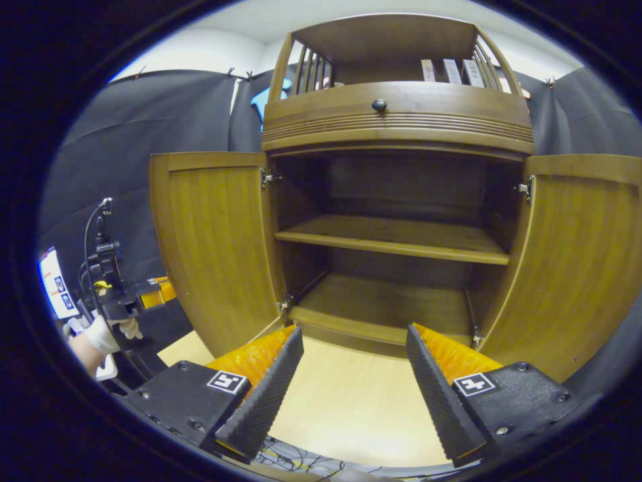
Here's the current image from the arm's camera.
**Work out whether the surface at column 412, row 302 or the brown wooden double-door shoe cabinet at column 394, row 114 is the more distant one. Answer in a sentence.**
Depth comparison of the surface at column 412, row 302 and the brown wooden double-door shoe cabinet at column 394, row 114: the farther is the surface at column 412, row 302.

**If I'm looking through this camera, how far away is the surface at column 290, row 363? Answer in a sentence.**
The range from the camera to the surface at column 290, row 363 is 0.115 meters.

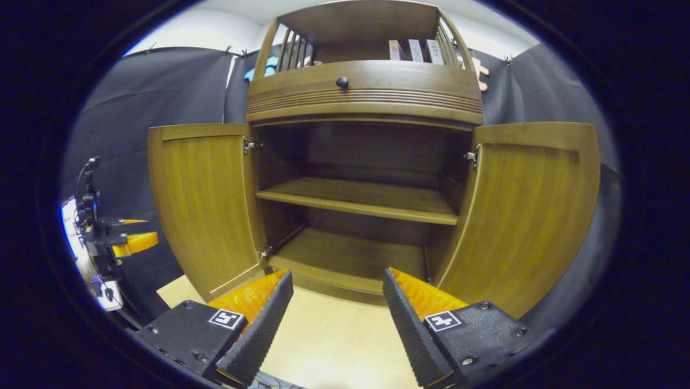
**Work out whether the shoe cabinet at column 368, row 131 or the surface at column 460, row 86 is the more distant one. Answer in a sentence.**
Depth comparison of the shoe cabinet at column 368, row 131 and the surface at column 460, row 86: the farther is the shoe cabinet at column 368, row 131.

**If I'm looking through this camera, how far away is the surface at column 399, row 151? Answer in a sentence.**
The range from the camera to the surface at column 399, row 151 is 0.698 meters.

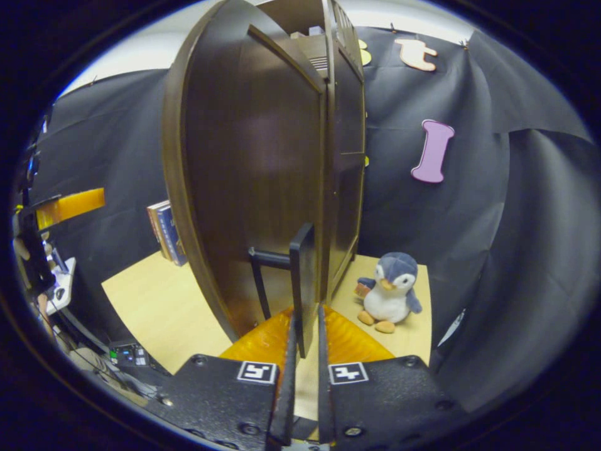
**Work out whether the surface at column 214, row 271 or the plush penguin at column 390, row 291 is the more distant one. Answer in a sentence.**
Depth comparison of the surface at column 214, row 271 and the plush penguin at column 390, row 291: the farther is the plush penguin at column 390, row 291.

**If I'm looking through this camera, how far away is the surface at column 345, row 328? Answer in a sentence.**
The range from the camera to the surface at column 345, row 328 is 0.106 meters.

